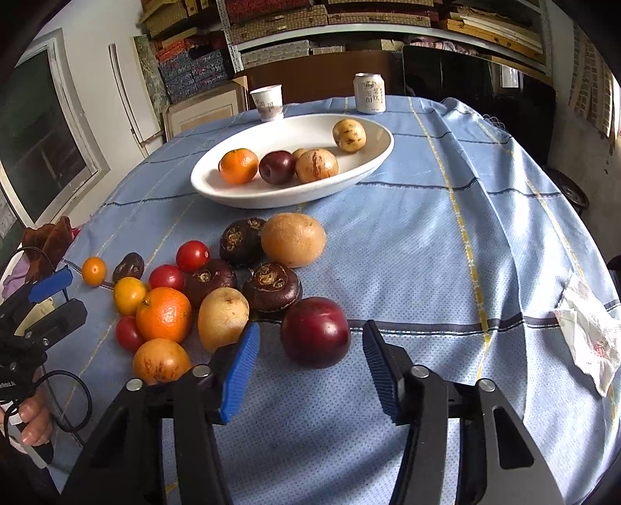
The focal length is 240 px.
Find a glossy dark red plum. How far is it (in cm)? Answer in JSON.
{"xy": [314, 333], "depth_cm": 11.5}
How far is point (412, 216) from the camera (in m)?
0.203
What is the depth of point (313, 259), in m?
0.168
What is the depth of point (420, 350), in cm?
12.6
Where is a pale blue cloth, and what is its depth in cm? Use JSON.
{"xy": [407, 241], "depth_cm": 18.5}
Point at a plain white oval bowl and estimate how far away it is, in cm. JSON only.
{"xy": [271, 194], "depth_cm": 18.7}
